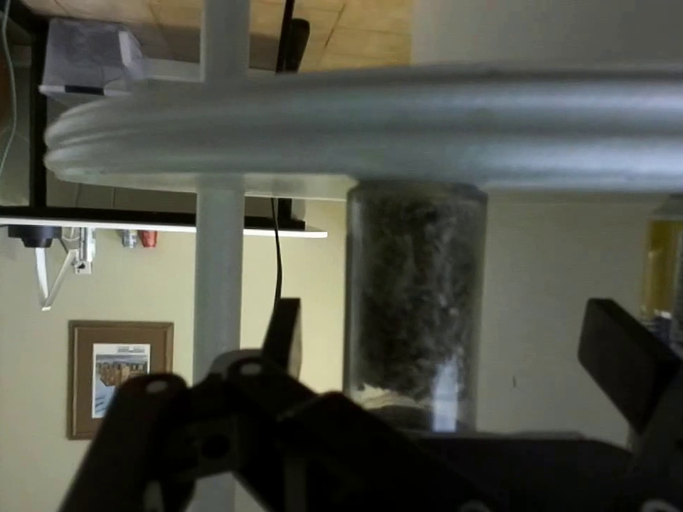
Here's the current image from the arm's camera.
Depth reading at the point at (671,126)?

Around 0.11 m

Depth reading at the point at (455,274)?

Around 0.15 m

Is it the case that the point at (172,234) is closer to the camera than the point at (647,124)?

Nope

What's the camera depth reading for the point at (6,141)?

Around 2.15 m

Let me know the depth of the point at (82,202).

Around 2.30 m

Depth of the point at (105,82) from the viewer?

Around 1.90 m

